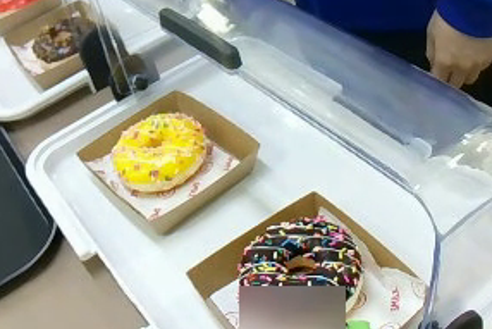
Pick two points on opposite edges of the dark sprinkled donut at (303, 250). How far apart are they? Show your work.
True size ≈ 9.1 cm
Edges: (244, 246), (362, 258)
Apparent size = sqrt((362 - 244)^2 + (258 - 246)^2) = 119 px
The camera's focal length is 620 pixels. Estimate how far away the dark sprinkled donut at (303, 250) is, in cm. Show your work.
Depth = focal length * true size / apparent size = 620 * 9.1 / 119 = 47.4 cm
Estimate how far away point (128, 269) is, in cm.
52.6
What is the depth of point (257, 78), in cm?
39.1
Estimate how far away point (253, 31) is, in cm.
45.3
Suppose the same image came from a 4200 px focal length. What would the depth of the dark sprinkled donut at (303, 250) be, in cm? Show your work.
Depth = focal length * true size / apparent size = 4200 * 9.1 / 119 = 321.2 cm
